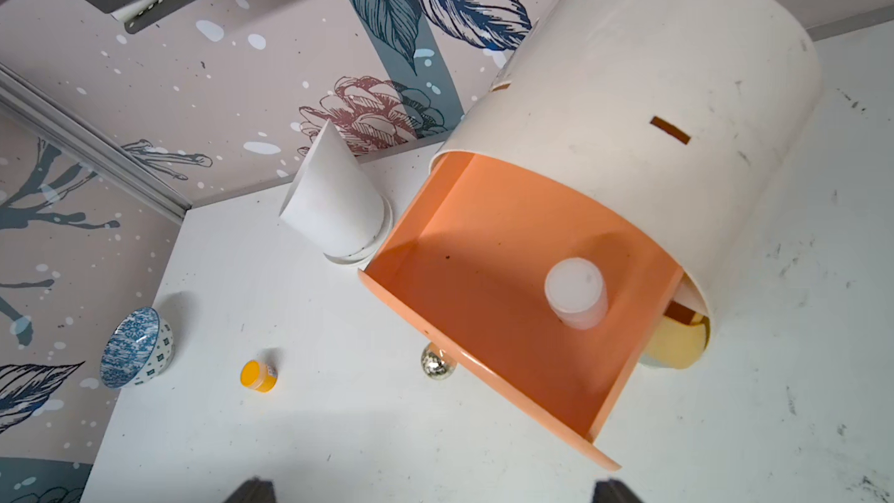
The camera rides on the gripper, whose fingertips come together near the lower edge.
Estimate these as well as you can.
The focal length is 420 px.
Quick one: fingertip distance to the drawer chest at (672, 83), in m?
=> ~0.245 m.
